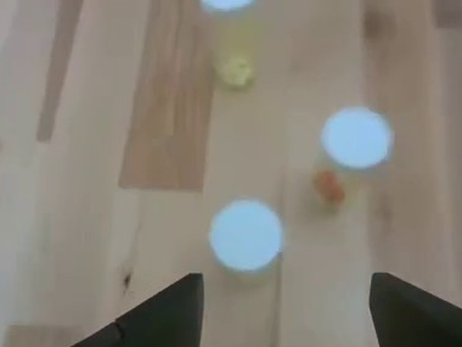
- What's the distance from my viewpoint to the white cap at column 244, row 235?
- around 14.4 centimeters
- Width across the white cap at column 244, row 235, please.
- around 2.6 centimeters
